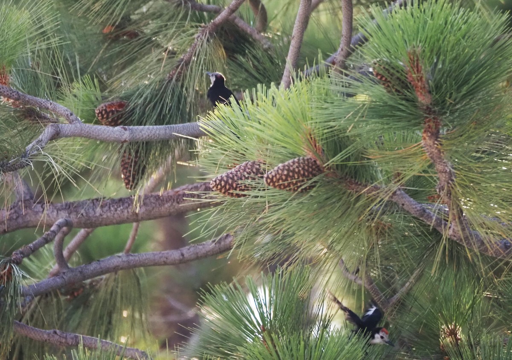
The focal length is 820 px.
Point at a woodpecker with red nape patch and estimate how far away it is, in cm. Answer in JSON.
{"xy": [366, 323], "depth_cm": 200.0}
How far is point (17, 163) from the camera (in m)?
1.57
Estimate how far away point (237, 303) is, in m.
1.64
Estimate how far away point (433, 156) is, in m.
1.34
